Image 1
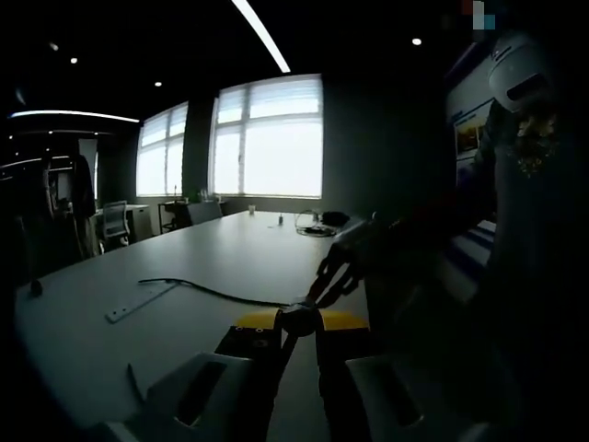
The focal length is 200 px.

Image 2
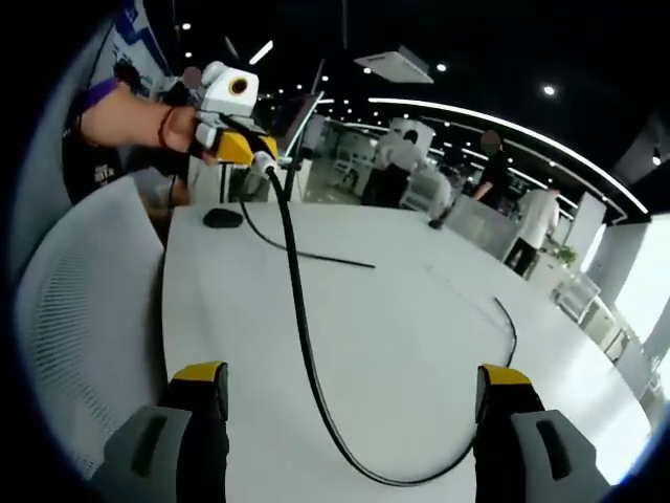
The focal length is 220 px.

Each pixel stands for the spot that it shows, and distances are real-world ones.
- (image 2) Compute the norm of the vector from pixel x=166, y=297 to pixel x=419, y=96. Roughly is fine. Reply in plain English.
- Between pixel x=166, y=297 and pixel x=419, y=96, the distance is 4.9 m.
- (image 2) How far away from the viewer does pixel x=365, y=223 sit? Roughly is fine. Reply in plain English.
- From where the picture was taken, pixel x=365, y=223 is about 0.7 m away.
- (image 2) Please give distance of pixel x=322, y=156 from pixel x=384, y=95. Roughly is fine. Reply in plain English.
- The actual distance between pixel x=322, y=156 and pixel x=384, y=95 is close to 2.1 m.
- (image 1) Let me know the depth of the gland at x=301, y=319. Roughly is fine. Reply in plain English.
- Relative to the camera, the gland at x=301, y=319 sits at a depth of 0.1 m.
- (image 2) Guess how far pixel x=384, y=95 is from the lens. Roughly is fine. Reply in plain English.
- The distance from the camera to pixel x=384, y=95 is 3.8 m.
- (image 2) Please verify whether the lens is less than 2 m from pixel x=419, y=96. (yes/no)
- No
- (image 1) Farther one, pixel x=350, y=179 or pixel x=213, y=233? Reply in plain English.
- When pixel x=350, y=179 and pixel x=213, y=233 are compared by camera distance, the farther is pixel x=350, y=179.
